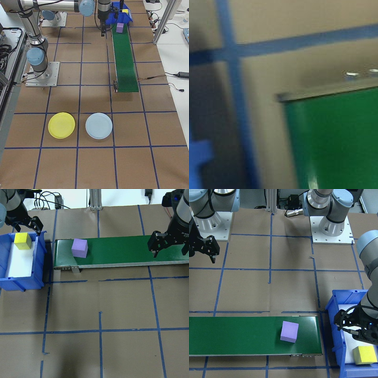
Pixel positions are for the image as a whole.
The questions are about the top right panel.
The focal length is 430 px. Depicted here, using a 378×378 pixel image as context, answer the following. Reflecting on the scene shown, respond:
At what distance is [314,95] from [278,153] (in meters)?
0.077

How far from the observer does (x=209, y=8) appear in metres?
0.327

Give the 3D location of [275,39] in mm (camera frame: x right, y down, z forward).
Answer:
(-6, -40, 327)

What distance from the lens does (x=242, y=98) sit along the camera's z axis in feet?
1.069

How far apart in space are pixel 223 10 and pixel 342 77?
0.332 feet

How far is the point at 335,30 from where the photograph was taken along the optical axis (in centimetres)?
32.6

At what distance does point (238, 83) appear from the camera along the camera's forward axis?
1.069 feet

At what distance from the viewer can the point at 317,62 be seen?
1.067ft

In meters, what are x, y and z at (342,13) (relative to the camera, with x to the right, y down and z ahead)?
(0.043, -0.059, 0.326)

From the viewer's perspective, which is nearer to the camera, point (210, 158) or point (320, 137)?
point (320, 137)

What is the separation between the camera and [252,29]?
32.7cm

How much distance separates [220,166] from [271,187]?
4.2 centimetres

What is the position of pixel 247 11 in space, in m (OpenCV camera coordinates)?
(-0.027, -0.061, 0.327)

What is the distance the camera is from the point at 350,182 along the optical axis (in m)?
0.261

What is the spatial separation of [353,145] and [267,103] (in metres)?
0.087

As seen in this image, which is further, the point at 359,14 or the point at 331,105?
the point at 359,14

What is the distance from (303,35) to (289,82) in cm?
3.6

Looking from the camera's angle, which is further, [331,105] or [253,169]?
[253,169]

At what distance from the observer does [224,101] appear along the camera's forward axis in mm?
326

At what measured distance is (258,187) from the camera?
32.4cm

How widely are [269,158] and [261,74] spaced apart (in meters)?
0.063
